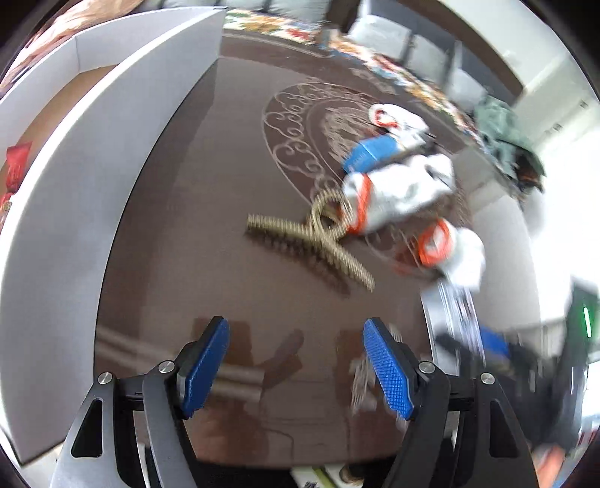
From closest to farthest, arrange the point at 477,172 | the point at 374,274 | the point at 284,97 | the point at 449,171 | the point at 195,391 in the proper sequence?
the point at 195,391
the point at 374,274
the point at 449,171
the point at 284,97
the point at 477,172

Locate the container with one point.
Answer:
(49, 225)

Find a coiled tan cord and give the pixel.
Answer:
[311, 240]

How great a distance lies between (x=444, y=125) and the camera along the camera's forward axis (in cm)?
42.9

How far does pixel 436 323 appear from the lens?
0.183 m

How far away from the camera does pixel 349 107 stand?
289 mm

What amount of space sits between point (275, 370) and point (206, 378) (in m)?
0.081

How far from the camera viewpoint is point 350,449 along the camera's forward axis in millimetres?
143

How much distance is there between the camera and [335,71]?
337 millimetres

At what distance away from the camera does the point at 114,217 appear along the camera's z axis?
138mm

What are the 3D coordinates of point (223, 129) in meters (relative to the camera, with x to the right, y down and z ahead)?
(-0.073, -0.137, 0.205)

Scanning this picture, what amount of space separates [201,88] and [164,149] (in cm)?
12.1

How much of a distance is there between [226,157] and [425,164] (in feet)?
0.695

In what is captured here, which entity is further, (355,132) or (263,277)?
(355,132)

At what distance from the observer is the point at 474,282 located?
199 mm

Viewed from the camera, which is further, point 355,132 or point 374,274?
point 355,132

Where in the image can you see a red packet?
(15,169)

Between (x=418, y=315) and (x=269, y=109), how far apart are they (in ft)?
0.936

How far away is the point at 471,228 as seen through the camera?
29.4 centimetres

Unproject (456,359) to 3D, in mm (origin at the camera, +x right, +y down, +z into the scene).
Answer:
(136, 83, 145)
